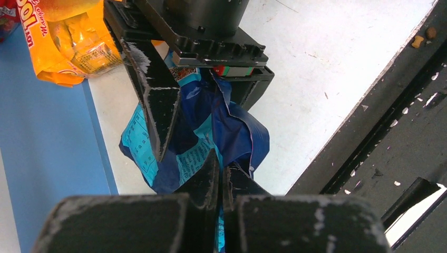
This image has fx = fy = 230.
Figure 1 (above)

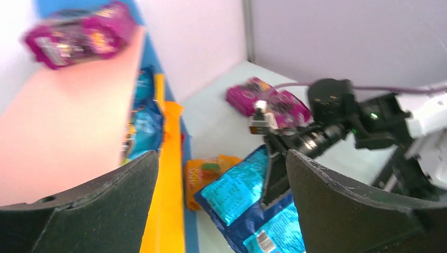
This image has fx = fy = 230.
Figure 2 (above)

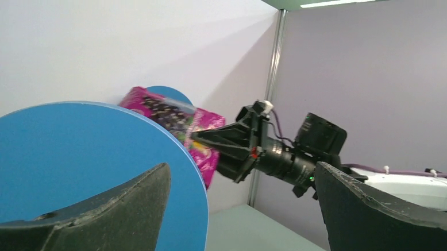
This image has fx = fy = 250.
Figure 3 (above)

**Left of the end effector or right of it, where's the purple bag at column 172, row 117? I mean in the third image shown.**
left

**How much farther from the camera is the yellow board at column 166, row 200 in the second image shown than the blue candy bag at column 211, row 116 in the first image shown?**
34.6 cm

